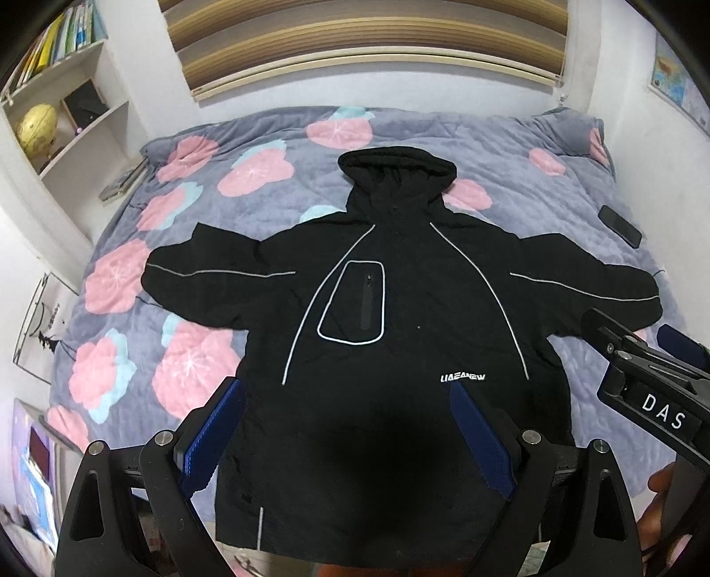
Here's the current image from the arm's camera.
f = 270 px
- pixel x=440, y=373 / pixel x=420, y=283 distance (centimeters): 16.1
- lens-to-pixel x=412, y=222 distance (centimeters): 53.1
- estimated 3D distance, pixel x=186, y=279 to pixel x=441, y=304 (centimeters): 48.1
- camera range to pixel x=230, y=262 (centimeters): 47.7
